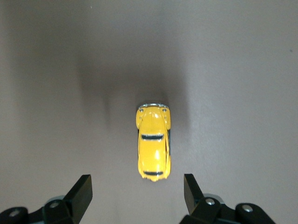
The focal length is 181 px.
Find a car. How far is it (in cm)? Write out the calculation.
Location: (153, 142)
Opposite edges: (153, 103), (153, 181)
Apparent span = 181 - 103 = 78 px
Real span ≈ 10.3 cm
Depth = focal length · real span / apparent span = 181 · 10.3 / 78 = 23.9 cm
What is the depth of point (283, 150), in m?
0.24
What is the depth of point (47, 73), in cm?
26.7
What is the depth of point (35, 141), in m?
0.28
